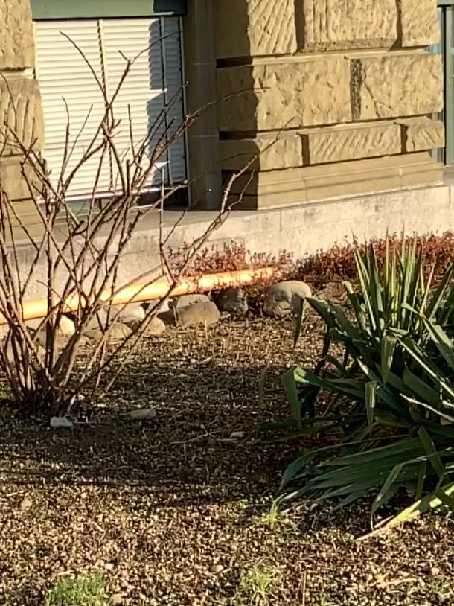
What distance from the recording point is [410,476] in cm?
415

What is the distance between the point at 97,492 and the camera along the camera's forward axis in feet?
13.7

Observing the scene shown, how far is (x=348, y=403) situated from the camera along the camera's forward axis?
456 centimetres

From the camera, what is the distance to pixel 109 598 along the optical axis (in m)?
3.36

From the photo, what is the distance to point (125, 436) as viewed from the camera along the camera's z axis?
188 inches
